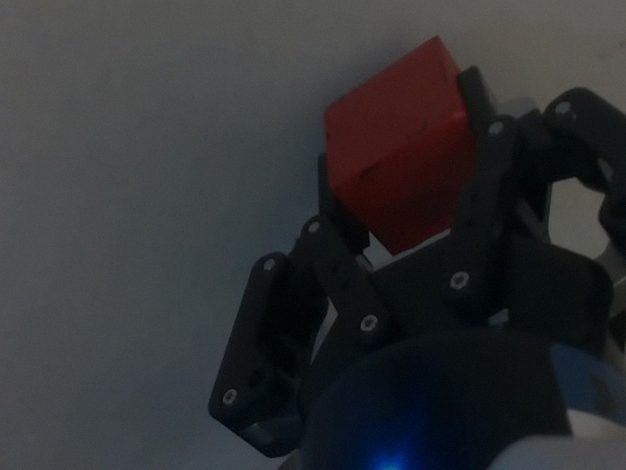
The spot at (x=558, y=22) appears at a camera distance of 0.280 meters.
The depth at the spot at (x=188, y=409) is 0.440 meters.
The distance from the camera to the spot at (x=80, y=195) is 0.332 meters.
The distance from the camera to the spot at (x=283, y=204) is 0.337 meters.
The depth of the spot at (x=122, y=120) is 0.306 meters.
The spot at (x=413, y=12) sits 0.277 meters from the camera.
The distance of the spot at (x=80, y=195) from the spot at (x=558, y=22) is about 0.220 meters.
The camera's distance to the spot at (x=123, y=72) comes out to 0.292 meters.
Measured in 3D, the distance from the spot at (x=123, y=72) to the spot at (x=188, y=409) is 0.229 meters.
